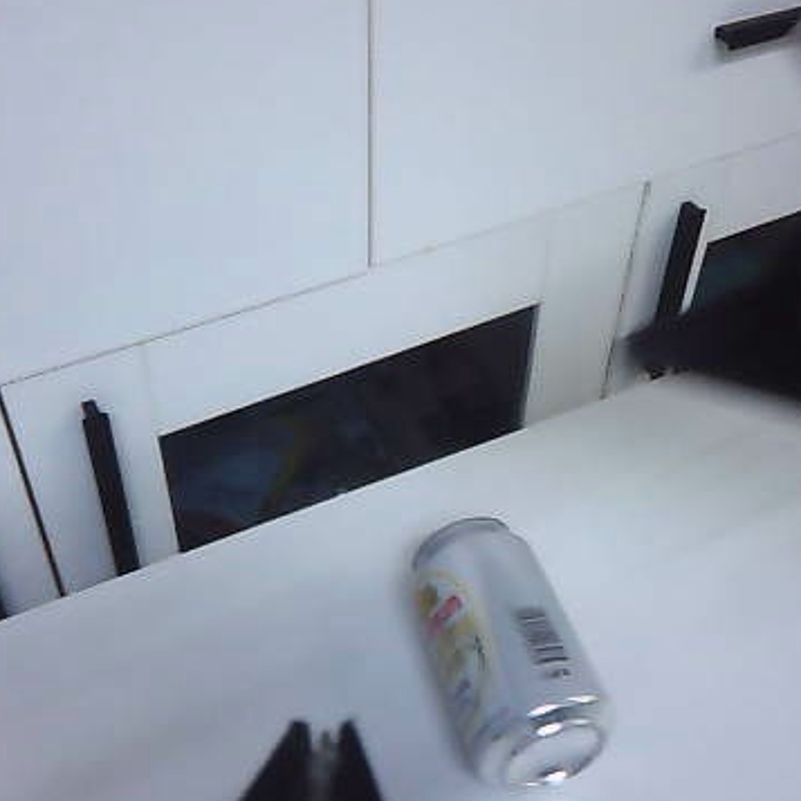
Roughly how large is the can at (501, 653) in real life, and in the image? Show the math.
Actual size ≈ 12.3 cm
Opposite edges: (442, 530), (562, 779)
Size in the image = sqrt((562 - 442)^2 + (779 - 530)^2) = 276 px
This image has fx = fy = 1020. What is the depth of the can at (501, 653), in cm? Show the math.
Distance from the camera = focal length * actual size / size in the image = 1020 * 12.3 / 276 = 45.5 cm
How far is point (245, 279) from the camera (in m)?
0.520
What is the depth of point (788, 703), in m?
0.498
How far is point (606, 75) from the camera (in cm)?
56.3
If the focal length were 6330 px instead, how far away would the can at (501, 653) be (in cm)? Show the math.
Distance from the camera = focal length * actual size / size in the image = 6330 * 12.3 / 276 = 282.1 cm
